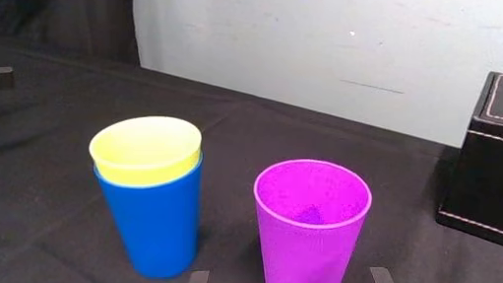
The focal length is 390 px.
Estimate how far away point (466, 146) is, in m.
0.28
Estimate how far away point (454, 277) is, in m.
0.27
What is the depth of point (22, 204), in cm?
32.0
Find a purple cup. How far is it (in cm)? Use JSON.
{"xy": [312, 201], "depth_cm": 24.9}
